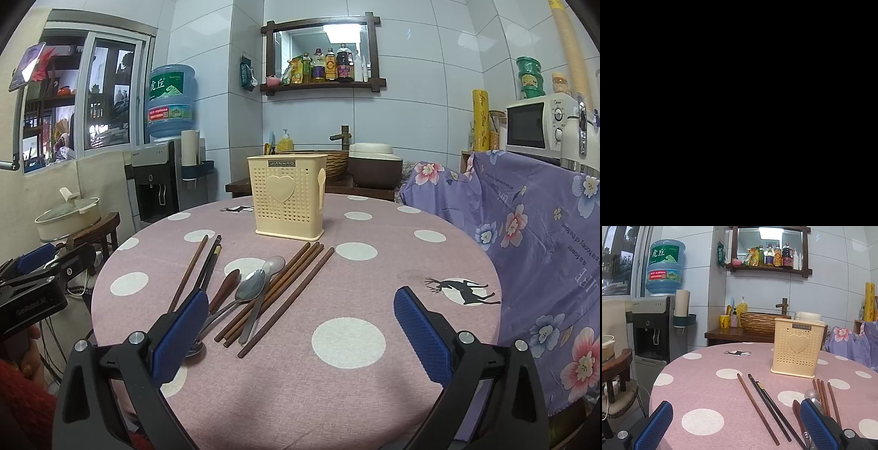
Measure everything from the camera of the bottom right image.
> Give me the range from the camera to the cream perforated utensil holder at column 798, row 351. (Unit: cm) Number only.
41.6
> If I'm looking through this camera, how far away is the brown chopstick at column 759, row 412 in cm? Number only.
25.9
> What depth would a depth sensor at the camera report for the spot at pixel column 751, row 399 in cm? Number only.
30.1
